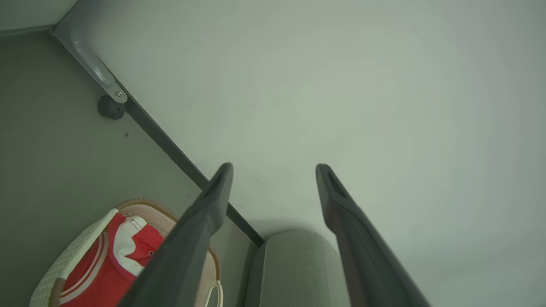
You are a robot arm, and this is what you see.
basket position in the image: (140, 204)
